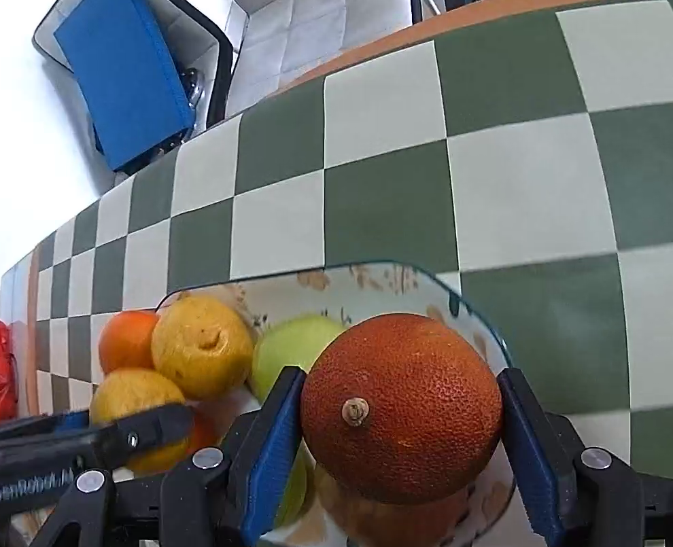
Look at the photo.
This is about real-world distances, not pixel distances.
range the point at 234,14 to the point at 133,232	89 cm
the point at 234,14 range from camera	96 cm
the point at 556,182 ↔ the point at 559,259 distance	4 cm
